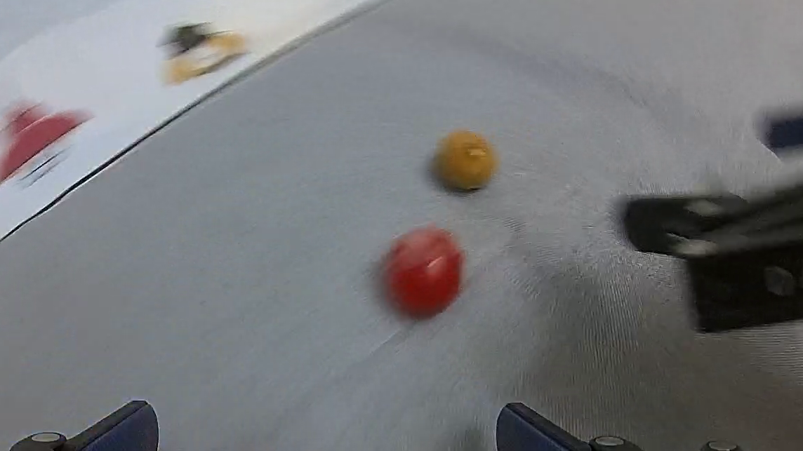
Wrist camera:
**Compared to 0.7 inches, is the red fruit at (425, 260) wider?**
yes

